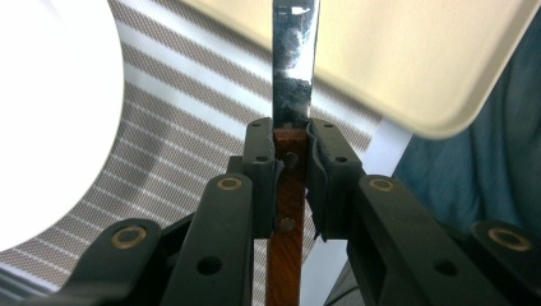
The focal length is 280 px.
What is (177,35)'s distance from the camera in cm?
19.4

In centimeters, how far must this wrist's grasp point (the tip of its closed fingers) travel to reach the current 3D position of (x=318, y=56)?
11.4

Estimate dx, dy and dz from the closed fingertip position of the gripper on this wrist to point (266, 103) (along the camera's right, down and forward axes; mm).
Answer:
(-13, -38, 88)

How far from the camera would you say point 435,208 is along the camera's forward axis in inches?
8.39

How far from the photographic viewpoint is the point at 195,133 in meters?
0.197

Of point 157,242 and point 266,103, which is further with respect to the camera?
point 266,103

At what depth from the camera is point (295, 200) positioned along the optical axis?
0.334 feet

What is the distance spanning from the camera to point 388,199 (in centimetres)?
7.0

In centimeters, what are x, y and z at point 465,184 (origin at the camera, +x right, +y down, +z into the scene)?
(15.0, 2.4, 21.3)

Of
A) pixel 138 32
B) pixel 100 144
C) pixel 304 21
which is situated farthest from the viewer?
pixel 138 32

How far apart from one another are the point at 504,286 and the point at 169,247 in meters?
0.072

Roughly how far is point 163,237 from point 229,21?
16.6 cm

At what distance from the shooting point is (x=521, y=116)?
0.208 meters

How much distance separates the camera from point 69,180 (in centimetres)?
16.8

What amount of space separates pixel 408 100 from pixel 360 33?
6.0 cm

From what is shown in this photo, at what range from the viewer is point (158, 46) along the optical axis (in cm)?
19.4

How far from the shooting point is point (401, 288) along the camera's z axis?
5.3 cm

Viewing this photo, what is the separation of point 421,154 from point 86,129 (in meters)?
0.230

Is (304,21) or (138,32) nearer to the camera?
(304,21)

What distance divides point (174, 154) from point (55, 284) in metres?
0.126

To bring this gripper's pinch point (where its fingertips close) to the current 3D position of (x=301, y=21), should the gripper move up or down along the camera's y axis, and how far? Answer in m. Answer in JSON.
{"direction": "up", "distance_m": 0.044}

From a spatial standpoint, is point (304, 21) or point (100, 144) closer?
point (304, 21)

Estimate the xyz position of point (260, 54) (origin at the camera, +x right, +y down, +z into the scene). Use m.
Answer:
(-0.007, -0.071, 0.198)

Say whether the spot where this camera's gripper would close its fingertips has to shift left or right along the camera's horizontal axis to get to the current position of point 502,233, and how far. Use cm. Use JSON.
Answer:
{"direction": "right", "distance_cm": 4.3}

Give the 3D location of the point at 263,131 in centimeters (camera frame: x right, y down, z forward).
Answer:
(-0.3, -0.8, 9.8)

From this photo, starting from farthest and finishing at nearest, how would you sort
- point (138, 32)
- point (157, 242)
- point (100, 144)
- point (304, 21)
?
1. point (138, 32)
2. point (100, 144)
3. point (304, 21)
4. point (157, 242)
